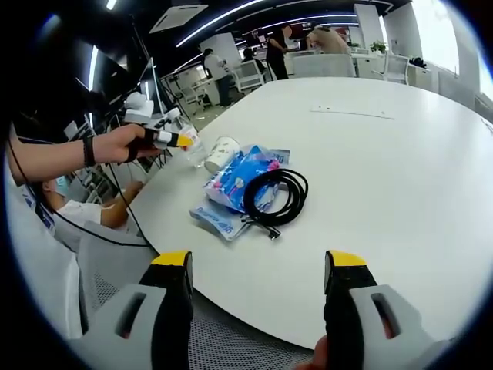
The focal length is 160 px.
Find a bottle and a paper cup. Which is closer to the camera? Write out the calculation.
Bottle: pixel (196, 152), depth ≈ 41.4 cm
Paper cup: pixel (226, 146), depth ≈ 36.5 cm
Depths: 36.5 < 41.4
Closer to the camera: paper cup
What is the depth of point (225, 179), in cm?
31.7
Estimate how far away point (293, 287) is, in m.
0.17
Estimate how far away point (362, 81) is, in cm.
65.9
